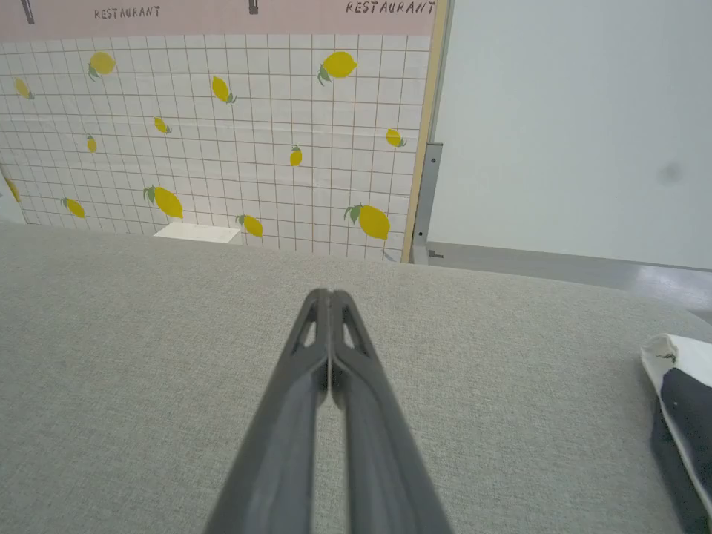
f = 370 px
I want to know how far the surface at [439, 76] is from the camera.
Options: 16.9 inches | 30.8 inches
30.8 inches
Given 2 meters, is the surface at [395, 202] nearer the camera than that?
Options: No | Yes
Yes
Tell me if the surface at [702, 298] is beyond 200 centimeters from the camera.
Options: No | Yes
No
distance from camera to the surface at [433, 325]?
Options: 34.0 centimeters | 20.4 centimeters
34.0 centimeters
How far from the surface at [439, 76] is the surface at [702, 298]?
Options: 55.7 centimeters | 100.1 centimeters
100.1 centimeters
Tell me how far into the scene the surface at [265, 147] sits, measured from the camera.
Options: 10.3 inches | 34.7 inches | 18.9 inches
34.7 inches
